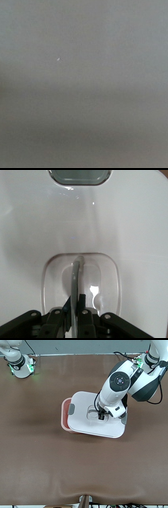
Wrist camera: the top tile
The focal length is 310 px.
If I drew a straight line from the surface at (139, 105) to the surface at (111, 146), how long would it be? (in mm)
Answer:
About 99 millimetres, straight-line.
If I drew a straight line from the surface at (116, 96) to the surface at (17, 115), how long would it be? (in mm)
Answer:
About 199 millimetres, straight-line.
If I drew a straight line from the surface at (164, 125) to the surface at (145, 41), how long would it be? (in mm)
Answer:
About 161 millimetres, straight-line.
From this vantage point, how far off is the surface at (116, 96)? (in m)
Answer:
It's 0.585 metres away.
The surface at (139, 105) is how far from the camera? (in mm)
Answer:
About 575 millimetres from the camera.
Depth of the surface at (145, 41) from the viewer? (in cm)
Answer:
It's roughly 56.3 centimetres from the lens.
